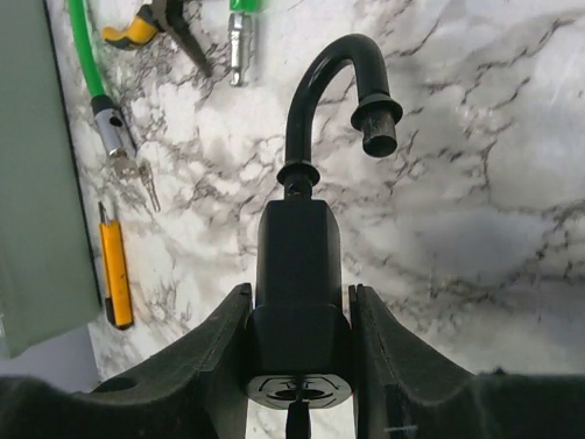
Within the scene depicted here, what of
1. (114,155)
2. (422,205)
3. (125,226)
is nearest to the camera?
(422,205)

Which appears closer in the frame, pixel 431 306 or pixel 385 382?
pixel 385 382

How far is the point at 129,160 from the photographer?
0.38 m

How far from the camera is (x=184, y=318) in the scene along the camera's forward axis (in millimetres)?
375

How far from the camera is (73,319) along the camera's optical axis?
1.905 ft

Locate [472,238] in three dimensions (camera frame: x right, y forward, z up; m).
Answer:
(0.060, 0.148, -0.006)

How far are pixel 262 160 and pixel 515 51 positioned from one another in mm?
140

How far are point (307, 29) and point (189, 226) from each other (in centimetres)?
18.0

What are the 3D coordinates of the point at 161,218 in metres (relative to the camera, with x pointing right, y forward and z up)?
(-0.104, 0.374, 0.001)

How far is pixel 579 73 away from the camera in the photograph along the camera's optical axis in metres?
0.11

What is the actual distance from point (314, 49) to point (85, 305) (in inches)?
20.14

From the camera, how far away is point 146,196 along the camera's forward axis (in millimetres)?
392

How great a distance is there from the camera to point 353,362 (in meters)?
0.12

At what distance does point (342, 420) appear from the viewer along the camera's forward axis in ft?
0.74

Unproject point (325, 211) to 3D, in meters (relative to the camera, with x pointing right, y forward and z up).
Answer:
(0.009, 0.124, 0.002)

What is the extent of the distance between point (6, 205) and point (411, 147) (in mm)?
492

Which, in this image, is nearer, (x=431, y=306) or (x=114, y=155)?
(x=431, y=306)

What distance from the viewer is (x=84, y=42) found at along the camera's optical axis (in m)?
0.41

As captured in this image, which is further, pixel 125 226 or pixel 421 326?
pixel 125 226

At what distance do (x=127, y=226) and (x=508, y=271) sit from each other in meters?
0.39

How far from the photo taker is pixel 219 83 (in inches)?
10.30

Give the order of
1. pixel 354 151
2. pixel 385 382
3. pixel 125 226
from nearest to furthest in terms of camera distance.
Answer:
pixel 385 382
pixel 354 151
pixel 125 226

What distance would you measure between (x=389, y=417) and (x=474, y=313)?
3.86 inches
